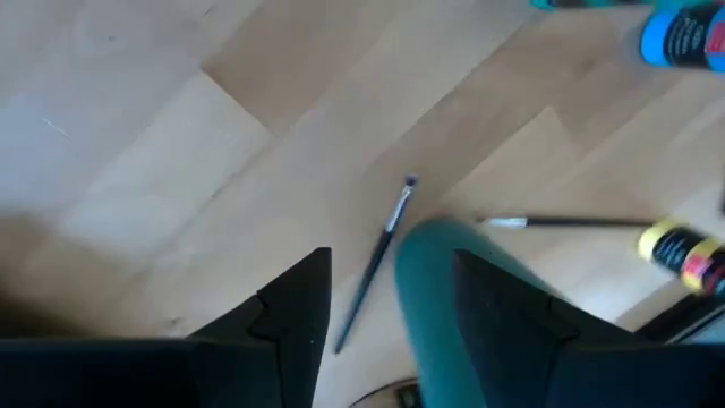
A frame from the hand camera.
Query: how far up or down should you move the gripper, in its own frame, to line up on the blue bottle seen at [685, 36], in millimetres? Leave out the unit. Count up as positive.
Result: 68
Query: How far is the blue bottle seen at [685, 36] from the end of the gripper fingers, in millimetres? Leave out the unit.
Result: 191
